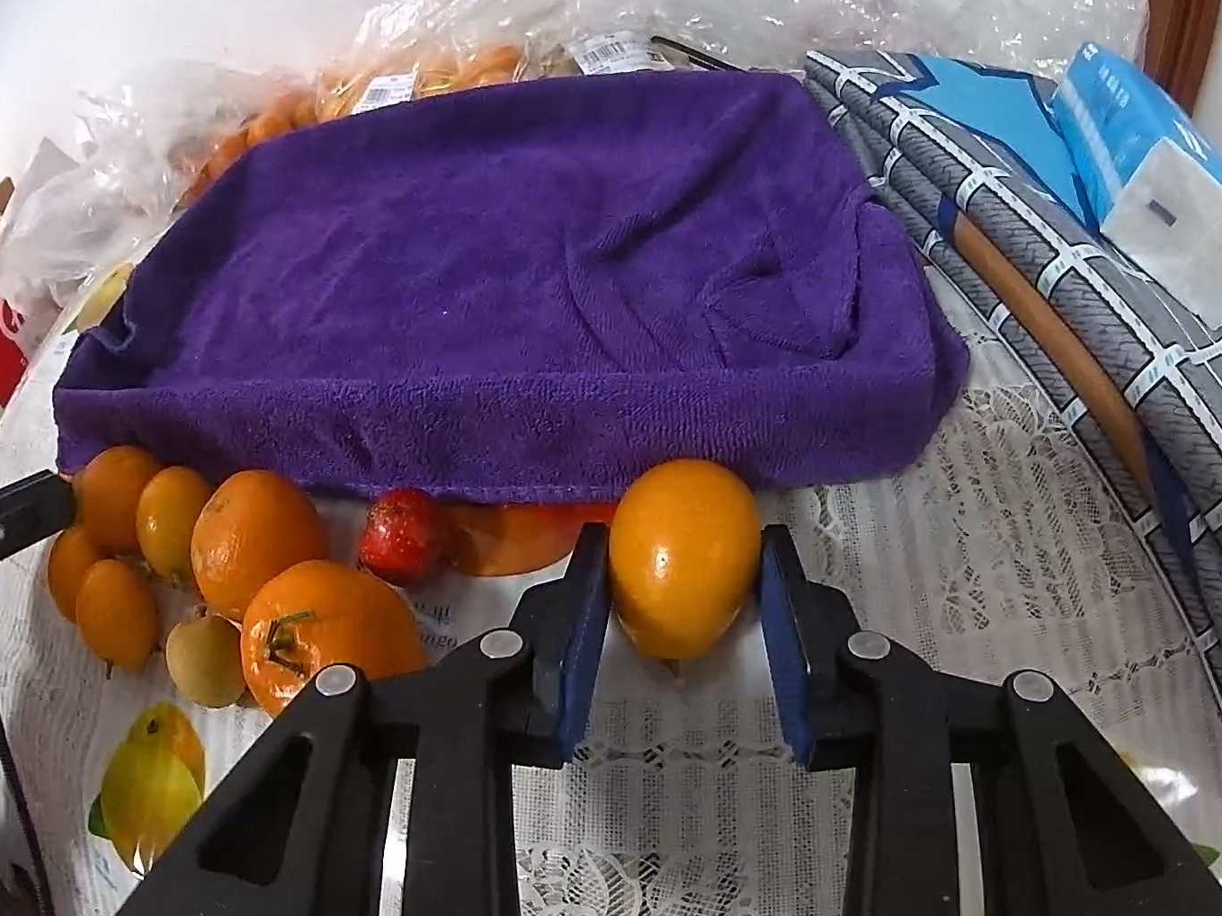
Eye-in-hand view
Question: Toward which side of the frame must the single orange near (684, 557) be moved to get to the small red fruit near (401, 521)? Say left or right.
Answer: Left.

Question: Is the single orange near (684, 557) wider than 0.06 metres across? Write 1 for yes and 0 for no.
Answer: 0

